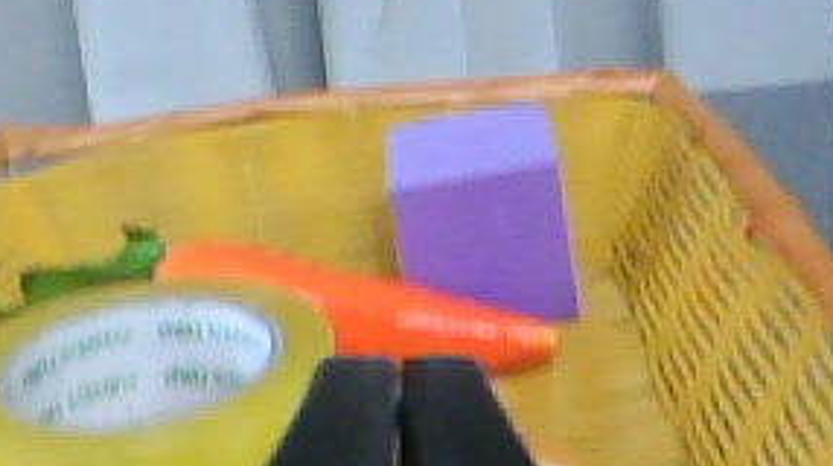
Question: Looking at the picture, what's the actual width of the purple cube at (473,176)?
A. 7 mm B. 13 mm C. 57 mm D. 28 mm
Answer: C

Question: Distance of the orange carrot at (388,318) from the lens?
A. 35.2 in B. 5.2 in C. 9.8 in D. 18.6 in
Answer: D

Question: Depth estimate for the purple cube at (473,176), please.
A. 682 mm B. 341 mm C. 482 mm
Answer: C

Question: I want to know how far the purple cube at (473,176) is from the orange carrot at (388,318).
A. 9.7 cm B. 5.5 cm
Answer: B

